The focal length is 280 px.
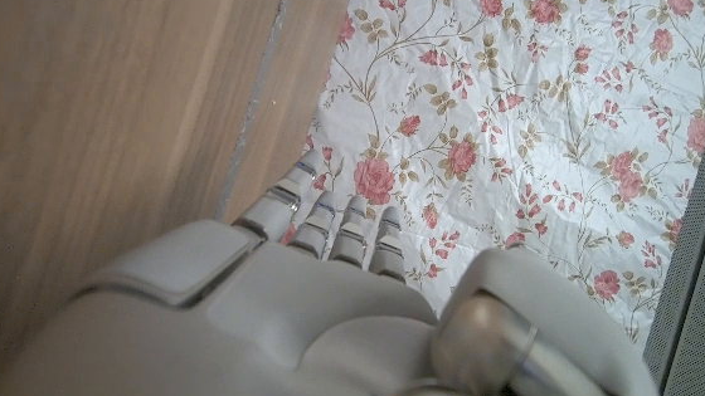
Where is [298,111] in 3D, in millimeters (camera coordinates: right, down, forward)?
(-75, -115, 407)

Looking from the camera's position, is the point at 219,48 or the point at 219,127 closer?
the point at 219,48

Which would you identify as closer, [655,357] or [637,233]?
[637,233]

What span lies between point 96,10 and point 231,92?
0.347 feet

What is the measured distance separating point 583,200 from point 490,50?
13.64 inches

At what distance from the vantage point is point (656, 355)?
1.06 meters

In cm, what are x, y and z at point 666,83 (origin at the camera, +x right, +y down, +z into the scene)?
(67.6, -22.8, 55.6)

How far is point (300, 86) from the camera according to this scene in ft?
1.22

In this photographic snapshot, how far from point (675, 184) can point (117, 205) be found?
91.7 cm

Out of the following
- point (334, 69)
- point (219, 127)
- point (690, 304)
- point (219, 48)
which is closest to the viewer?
point (219, 48)

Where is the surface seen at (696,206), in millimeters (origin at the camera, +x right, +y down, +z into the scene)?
(1415, 33, 1053)

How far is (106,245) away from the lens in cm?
14.1

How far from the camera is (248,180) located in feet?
0.98

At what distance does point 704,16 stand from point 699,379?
3.798ft

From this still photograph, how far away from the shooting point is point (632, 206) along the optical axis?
562 millimetres

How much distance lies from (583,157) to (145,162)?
71.9 cm

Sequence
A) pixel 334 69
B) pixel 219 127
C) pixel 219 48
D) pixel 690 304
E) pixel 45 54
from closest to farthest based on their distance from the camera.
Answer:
1. pixel 45 54
2. pixel 219 48
3. pixel 219 127
4. pixel 334 69
5. pixel 690 304

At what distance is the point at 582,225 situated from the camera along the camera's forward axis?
21.71 inches

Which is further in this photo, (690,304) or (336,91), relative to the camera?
(690,304)

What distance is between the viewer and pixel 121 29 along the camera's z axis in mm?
115

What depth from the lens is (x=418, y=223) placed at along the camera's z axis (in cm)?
54.0

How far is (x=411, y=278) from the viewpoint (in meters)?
0.54

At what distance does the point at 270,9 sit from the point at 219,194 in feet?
0.47
